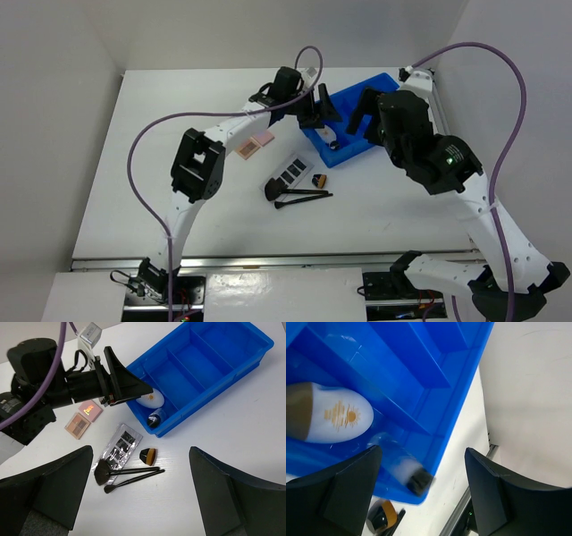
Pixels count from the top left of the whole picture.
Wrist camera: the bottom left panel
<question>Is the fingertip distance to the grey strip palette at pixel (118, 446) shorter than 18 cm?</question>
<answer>No</answer>
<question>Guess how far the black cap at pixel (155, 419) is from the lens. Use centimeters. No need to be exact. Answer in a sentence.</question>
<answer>From the viewpoint of this photo, the black cap at pixel (155, 419) is 43 cm away.</answer>
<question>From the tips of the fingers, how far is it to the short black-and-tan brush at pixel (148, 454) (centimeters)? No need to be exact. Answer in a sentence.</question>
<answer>The straight-line distance between the gripper tips and the short black-and-tan brush at pixel (148, 454) is 32 cm.</answer>
